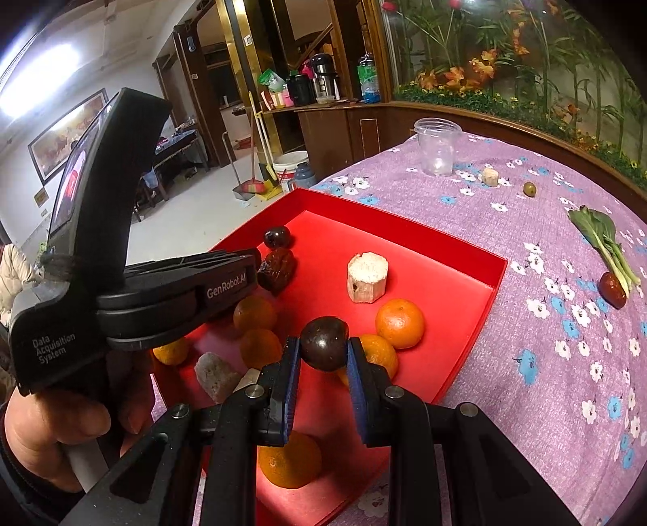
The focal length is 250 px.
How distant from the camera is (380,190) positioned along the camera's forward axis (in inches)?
13.09

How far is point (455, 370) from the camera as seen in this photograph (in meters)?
0.121

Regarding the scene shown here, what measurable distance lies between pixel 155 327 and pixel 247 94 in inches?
91.48

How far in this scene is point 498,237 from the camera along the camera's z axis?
0.227 m

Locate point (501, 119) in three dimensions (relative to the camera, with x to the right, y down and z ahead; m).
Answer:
(0.862, -0.756, 0.752)

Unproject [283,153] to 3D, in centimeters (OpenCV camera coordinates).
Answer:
(-32.0, -109.9, 195.2)

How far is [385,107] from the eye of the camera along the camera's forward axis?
1.142 metres

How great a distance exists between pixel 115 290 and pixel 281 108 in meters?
1.919

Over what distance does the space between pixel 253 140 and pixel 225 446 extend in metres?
2.383

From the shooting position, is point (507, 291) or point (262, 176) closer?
point (507, 291)

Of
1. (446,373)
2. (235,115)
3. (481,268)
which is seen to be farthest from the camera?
(235,115)

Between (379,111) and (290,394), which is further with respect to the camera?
(379,111)

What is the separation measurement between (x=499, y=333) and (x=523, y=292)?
5.8 cm

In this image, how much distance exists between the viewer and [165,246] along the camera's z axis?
195.7 cm

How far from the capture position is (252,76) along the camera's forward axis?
1.455m

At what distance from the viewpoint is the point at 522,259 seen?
19.8 cm

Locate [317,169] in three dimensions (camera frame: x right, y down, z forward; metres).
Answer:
(-0.017, -0.798, 1.688)

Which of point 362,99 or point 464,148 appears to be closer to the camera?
point 464,148

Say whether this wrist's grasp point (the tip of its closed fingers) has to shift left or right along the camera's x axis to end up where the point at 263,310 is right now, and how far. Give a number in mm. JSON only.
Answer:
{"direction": "left", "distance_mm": 43}

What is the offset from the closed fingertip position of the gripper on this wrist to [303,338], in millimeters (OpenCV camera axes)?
(-9, -8, -11)

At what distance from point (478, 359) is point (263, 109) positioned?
2.125m

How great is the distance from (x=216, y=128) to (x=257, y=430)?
389.4 centimetres

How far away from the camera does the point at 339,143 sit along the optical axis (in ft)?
4.561

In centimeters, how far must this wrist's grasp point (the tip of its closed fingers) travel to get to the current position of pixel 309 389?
4.5

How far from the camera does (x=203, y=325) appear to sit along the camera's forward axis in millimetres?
210

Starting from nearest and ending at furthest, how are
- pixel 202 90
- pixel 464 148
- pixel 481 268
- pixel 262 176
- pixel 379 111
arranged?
pixel 481 268
pixel 464 148
pixel 379 111
pixel 262 176
pixel 202 90

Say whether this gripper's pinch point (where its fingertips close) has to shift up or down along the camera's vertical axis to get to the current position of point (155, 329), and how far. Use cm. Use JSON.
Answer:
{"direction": "up", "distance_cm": 2.1}
